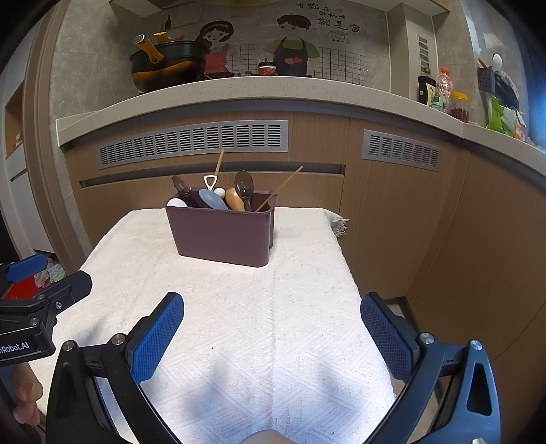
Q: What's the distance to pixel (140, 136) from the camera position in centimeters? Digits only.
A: 45.2
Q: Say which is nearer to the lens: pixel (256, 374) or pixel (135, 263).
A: pixel (256, 374)
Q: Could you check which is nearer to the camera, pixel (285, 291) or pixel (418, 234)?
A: pixel (285, 291)
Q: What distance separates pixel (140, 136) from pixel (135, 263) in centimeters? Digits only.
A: 35.1
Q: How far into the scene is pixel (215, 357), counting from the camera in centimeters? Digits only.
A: 21.3
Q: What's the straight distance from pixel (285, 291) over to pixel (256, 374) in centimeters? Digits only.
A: 13.8
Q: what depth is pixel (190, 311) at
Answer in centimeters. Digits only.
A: 26.9
